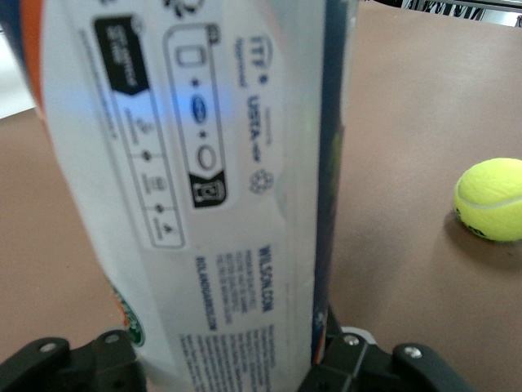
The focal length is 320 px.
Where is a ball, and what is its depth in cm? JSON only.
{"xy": [488, 191], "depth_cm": 24.3}
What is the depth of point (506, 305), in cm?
22.4
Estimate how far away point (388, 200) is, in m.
0.302
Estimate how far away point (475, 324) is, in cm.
21.2
